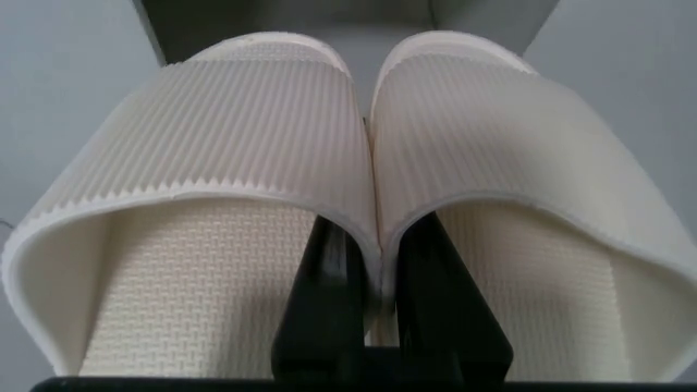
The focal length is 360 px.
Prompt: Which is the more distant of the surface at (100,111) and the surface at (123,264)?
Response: the surface at (100,111)

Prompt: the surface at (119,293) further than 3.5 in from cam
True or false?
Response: true

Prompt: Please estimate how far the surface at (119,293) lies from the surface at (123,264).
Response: 0.4 in

